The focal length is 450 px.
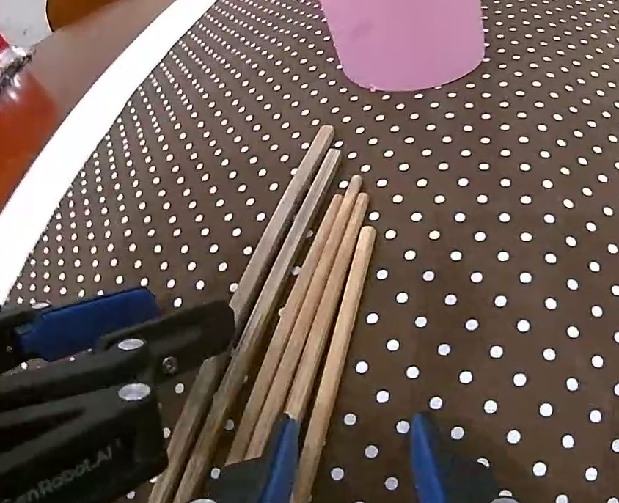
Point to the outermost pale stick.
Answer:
[303,480]

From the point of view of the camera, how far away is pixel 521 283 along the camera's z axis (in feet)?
0.500

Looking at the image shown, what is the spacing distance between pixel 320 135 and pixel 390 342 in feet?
0.385

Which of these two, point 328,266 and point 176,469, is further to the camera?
point 328,266

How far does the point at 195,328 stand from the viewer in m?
0.145

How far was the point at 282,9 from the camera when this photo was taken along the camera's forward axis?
34.8cm

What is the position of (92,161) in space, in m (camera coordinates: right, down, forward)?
(-0.157, -0.069, 0.303)

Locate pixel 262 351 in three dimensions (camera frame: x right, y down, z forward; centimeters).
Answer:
(-1.8, 3.7, 16.7)

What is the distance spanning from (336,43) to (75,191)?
19.6 centimetres

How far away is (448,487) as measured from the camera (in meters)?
0.083

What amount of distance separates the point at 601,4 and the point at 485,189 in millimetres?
218

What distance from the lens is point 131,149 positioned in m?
0.289

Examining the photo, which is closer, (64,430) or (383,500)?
(64,430)

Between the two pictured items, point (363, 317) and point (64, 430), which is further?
point (363, 317)

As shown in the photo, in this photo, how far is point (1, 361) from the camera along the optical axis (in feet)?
0.426

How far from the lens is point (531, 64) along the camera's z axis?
0.219 m

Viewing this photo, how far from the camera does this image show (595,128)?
181 mm

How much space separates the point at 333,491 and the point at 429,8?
0.203 m
